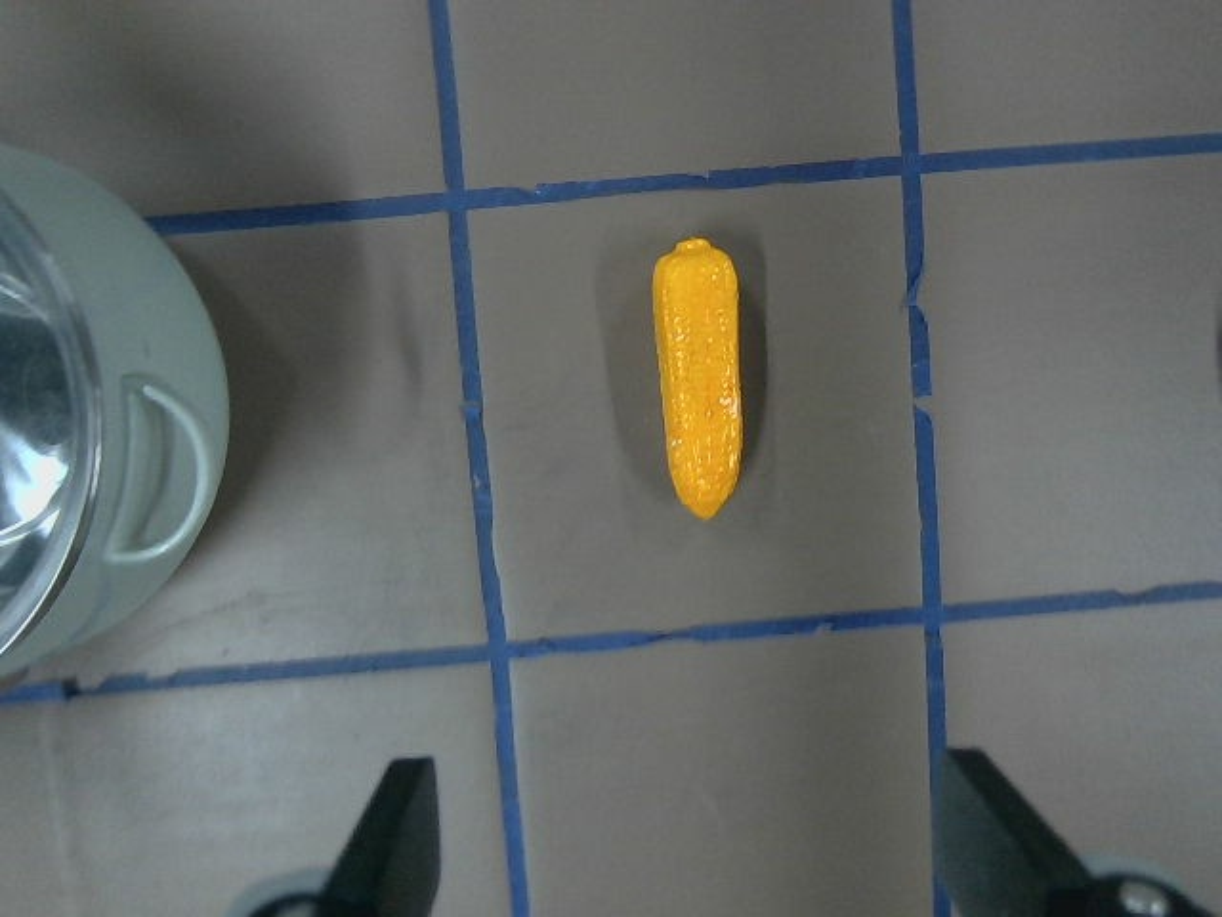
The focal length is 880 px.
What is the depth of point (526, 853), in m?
0.49
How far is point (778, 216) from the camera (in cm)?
46.0
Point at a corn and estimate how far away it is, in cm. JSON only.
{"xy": [694, 277], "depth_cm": 42.6}
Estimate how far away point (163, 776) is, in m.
0.48
